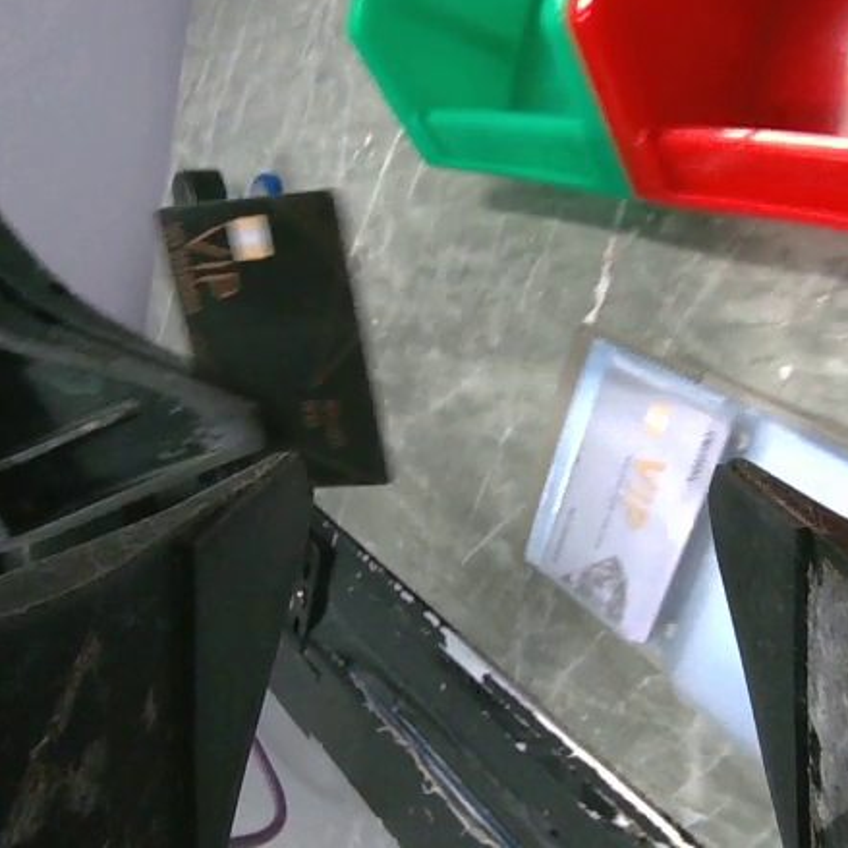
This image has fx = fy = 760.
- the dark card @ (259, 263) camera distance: 20.1 cm.
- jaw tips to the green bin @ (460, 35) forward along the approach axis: 22.5 cm.
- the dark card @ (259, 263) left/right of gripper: Left.
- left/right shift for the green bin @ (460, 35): Left: 2.9 cm.
